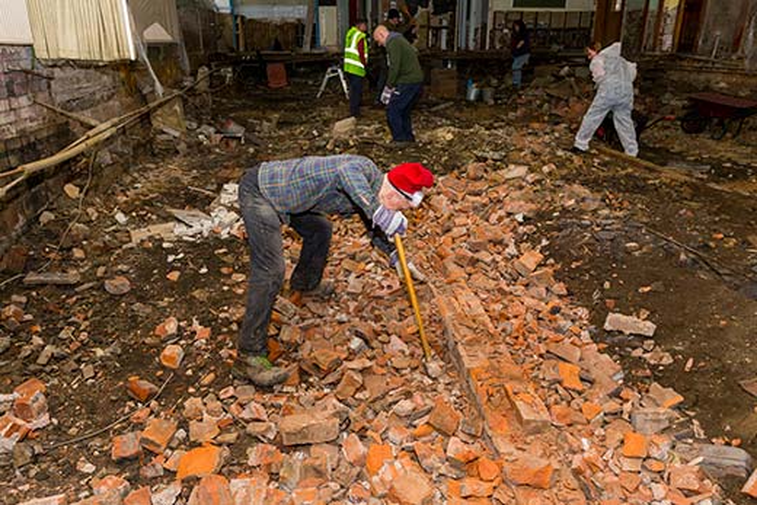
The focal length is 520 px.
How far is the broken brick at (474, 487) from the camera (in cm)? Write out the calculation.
Edge pixels: (459, 486), (494, 486)
Actual span ≈ 17.8 cm
Span in pixels = 494 − 459 = 35 px
Depth = focal length × actual span ÷ span in pixels = 520 × 17.8 ÷ 35 = 264.5 cm
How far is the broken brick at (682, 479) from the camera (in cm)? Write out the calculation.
Edge pixels: (668, 478), (700, 478)
Actual span ≈ 17.8 cm
Span in pixels = 700 − 668 = 32 px
Depth = focal length × actual span ÷ span in pixels = 520 × 17.8 ÷ 32 = 289.2 cm
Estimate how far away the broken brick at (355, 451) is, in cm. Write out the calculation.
Edge pixels: (354, 433), (354, 465)
Actual span ≈ 17.6 cm
Span in pixels = 465 − 433 = 32 px
Depth = focal length × actual span ÷ span in pixels = 520 × 17.6 ÷ 32 = 286.0 cm
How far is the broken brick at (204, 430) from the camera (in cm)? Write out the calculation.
Edge pixels: (188, 430), (220, 430)
Actual span ≈ 18.6 cm
Span in pixels = 220 − 188 = 32 px
Depth = focal length × actual span ÷ span in pixels = 520 × 18.6 ÷ 32 = 302.2 cm
